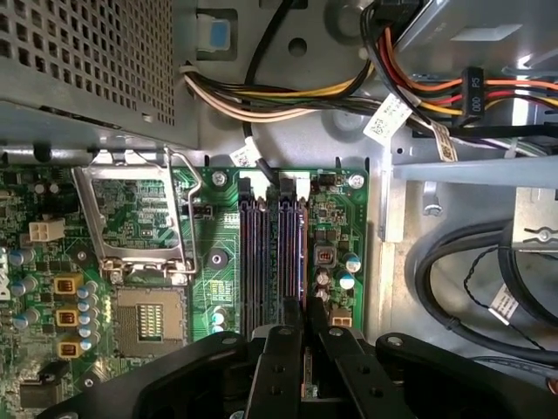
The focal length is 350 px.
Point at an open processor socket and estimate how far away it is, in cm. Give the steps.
Position in the image: (153, 315)
Edge pixels: (117, 322), (184, 322)
Size in pixels = 184 - 117 = 67 px
Physical size ≈ 3.7 cm
Distance from the camera = focal length * physical size / size in pixels = 350 * 3.7 / 67 = 19.3 cm
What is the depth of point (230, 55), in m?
0.182
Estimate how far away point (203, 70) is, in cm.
18.3
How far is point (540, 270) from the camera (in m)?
0.196
